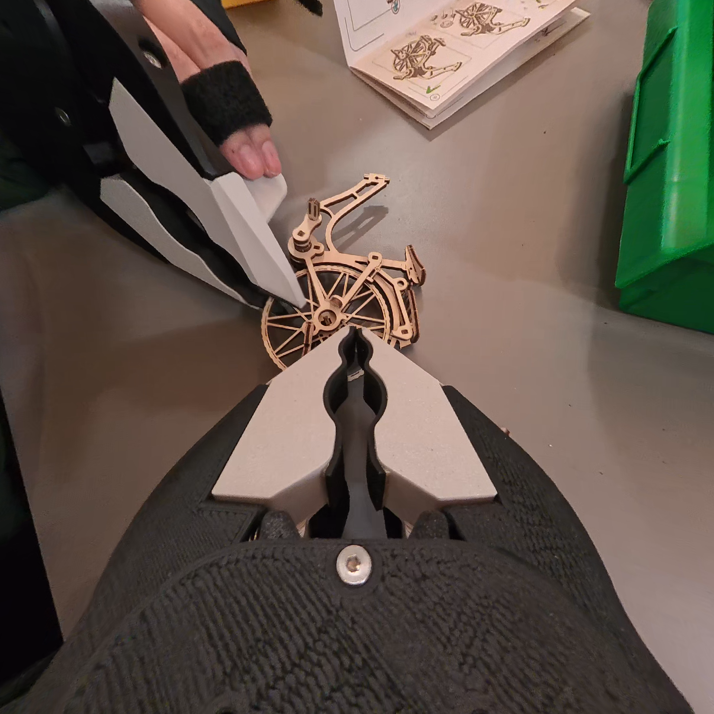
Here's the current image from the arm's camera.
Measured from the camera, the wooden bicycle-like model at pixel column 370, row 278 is 6.1 in away.
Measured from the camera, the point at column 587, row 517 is 5.3 in away.
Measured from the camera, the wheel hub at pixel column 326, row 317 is 6.0 in away.
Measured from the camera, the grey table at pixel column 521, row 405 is 5.9 in away.
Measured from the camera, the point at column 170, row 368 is 6.6 in away.
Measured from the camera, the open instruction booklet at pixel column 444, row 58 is 8.2 in away.
